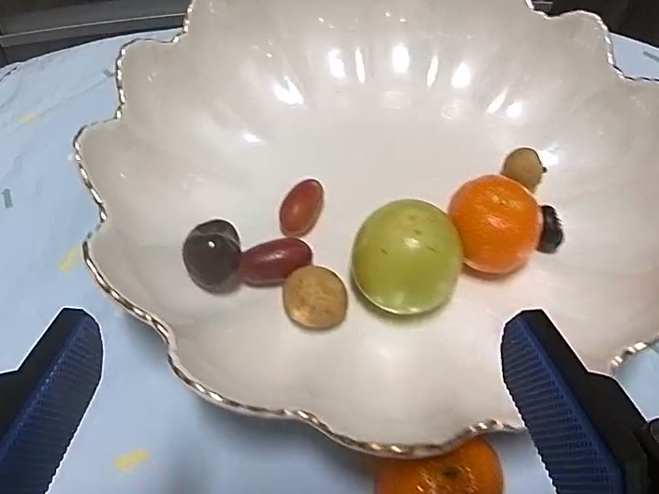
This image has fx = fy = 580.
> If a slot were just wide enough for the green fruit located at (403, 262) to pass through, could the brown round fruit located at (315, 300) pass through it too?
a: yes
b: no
a
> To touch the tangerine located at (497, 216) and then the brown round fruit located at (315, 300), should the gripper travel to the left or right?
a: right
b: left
b
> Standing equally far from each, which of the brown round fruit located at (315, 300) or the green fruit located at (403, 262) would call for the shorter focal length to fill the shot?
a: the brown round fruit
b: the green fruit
b
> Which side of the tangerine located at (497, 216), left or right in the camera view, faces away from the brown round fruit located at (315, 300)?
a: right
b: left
a
